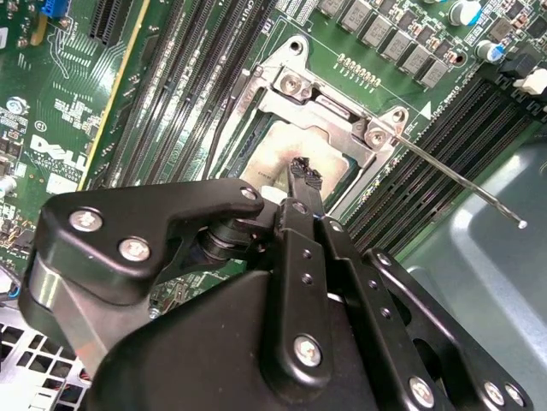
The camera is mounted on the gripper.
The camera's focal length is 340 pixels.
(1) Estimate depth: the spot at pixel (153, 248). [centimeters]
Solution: 7.2
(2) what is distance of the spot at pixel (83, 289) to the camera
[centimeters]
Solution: 6.7
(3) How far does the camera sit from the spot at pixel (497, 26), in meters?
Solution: 0.133
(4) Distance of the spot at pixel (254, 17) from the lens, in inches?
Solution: 5.1
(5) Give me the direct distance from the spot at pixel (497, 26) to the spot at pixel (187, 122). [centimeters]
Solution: 13.4
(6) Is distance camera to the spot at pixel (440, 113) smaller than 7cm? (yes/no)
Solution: No
